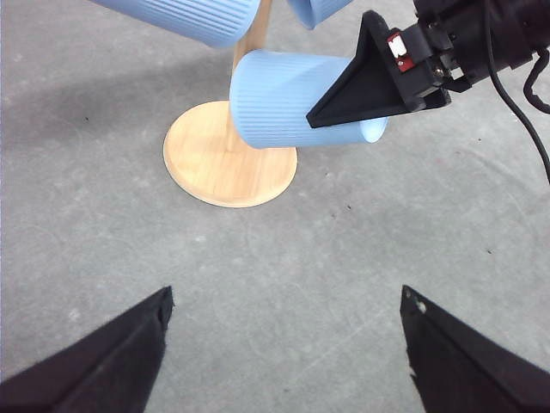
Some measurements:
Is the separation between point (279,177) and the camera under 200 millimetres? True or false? False
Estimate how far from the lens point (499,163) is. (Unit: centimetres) 54.5 centimetres
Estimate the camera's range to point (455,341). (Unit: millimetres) 94 millimetres
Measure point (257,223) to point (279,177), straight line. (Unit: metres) 0.062 metres
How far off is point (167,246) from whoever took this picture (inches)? 15.1 inches
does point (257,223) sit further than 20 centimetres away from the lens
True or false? True
